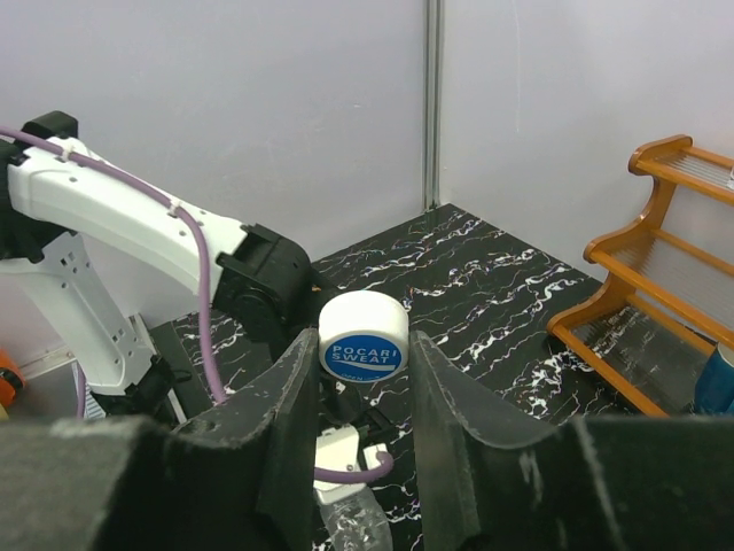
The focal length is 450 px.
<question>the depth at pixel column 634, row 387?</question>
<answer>From the lens, pixel column 634, row 387 is about 0.660 meters away.</answer>
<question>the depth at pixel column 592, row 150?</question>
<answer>From the lens, pixel column 592, row 150 is about 0.761 meters away.</answer>
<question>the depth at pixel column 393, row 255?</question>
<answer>From the lens, pixel column 393, row 255 is about 0.969 meters away.</answer>
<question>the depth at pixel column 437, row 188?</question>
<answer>From the lens, pixel column 437, row 188 is about 1.143 meters away.</answer>
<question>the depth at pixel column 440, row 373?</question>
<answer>From the lens, pixel column 440, row 373 is about 0.102 meters away.</answer>
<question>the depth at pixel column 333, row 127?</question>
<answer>From the lens, pixel column 333, row 127 is about 0.916 meters away.</answer>
